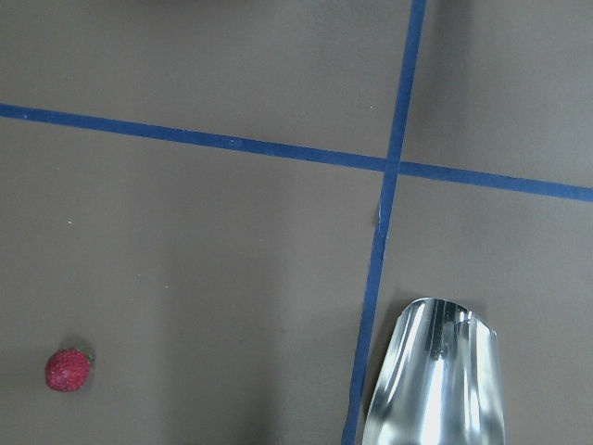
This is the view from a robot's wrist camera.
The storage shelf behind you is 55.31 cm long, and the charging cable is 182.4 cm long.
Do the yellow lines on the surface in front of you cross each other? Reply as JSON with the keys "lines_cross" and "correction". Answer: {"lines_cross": true, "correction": "The lines are blue, not yellow."}
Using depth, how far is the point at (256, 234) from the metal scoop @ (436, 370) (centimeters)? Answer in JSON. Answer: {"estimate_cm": 17.0}
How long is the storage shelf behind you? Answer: 55.31 cm
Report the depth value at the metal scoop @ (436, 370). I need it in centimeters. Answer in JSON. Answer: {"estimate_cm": 31.9}
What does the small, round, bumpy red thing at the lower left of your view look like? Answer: It looks like a berry, such as a raspberry or strawberry, possibly a toy one.
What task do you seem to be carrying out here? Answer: You seem to be getting ready to pick up or scoop the small berry-like item from the surface.
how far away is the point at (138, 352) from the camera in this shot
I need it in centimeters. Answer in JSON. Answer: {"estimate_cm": 33.8}
